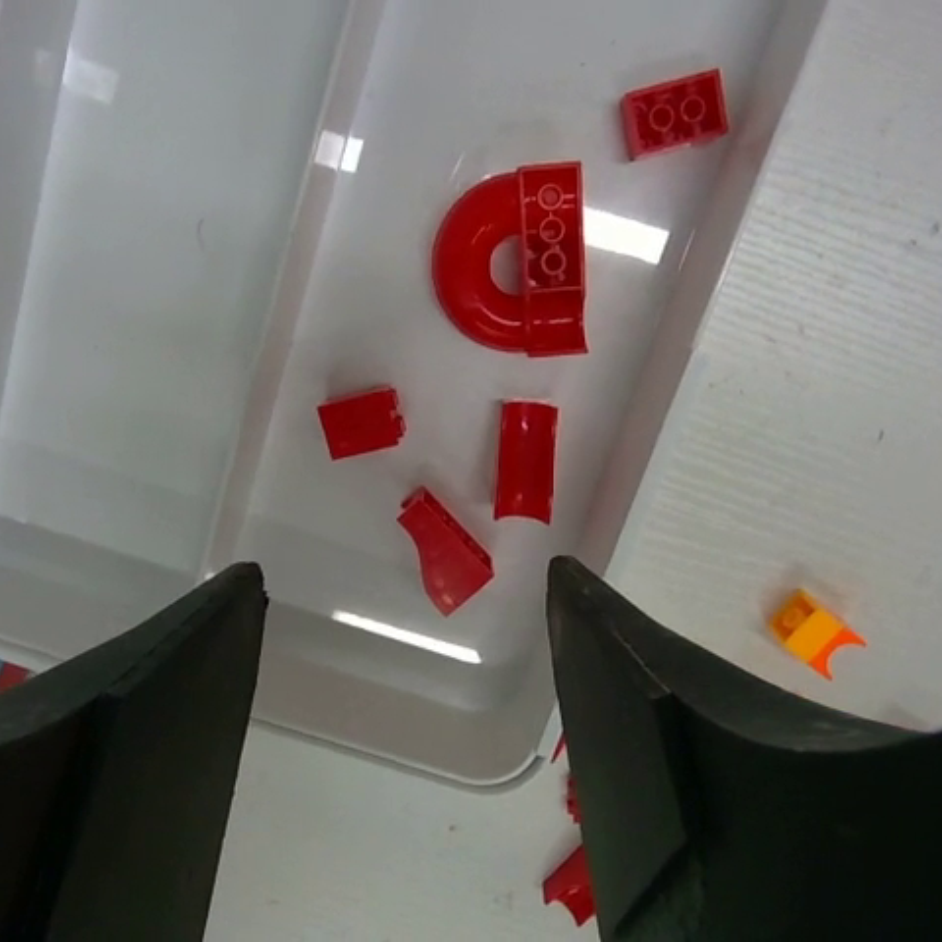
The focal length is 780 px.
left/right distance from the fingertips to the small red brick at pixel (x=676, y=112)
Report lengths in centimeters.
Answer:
right by 7
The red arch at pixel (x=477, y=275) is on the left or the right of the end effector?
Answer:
right
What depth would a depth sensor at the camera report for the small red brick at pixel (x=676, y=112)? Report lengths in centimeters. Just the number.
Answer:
20
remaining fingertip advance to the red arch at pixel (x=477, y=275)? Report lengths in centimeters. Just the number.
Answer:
9
